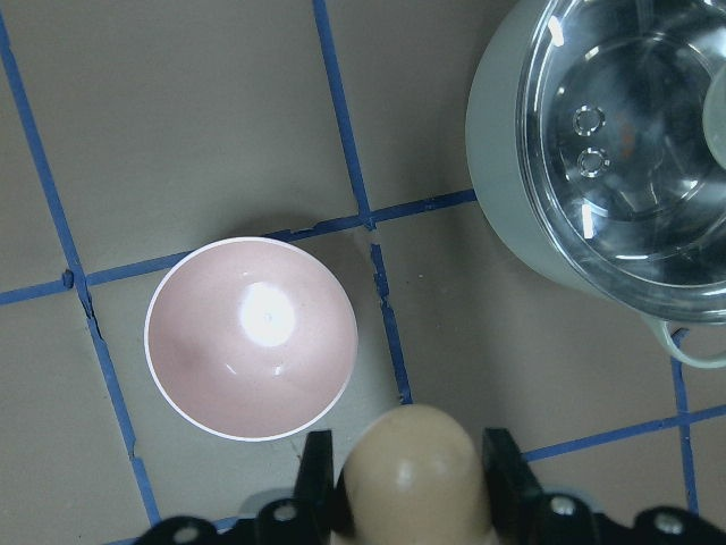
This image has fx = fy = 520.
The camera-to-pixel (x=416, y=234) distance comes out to 43.0 centimeters.
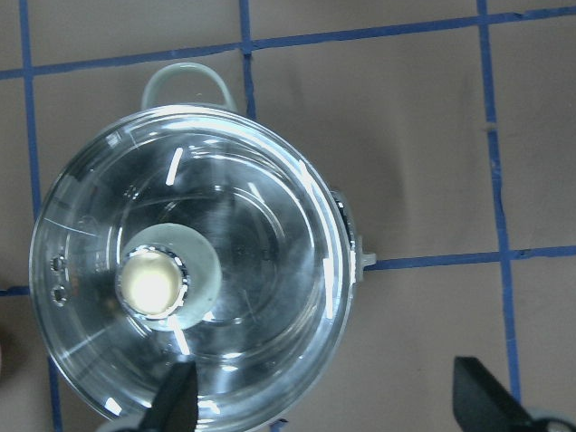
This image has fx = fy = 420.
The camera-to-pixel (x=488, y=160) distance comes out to 40.7 centimeters.
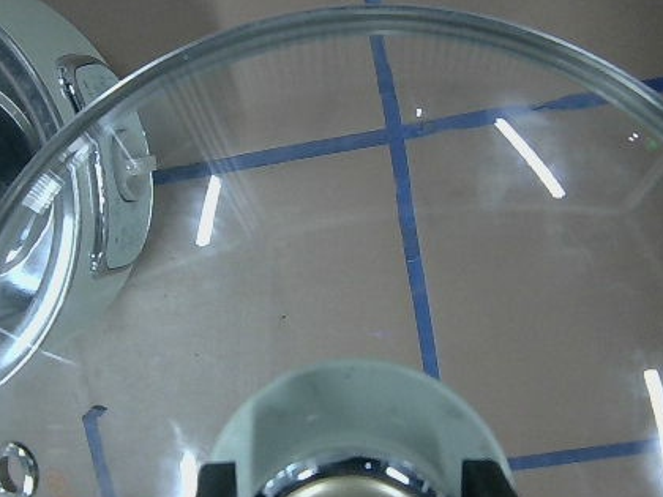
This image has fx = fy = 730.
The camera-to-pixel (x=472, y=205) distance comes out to 47.5 centimeters.
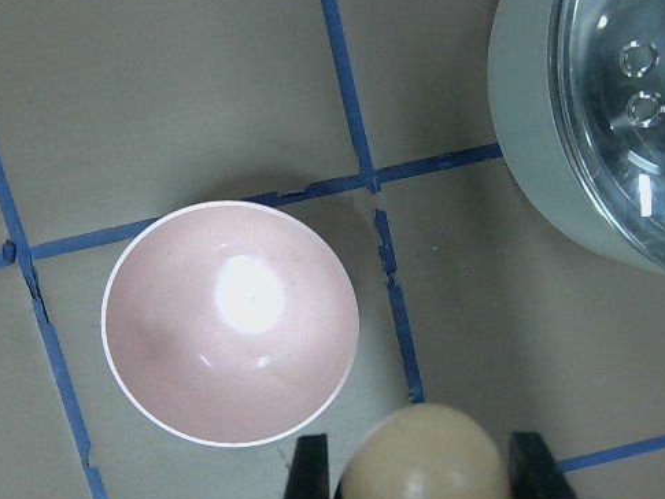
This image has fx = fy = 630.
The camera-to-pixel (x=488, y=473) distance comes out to 14.2 centimeters.
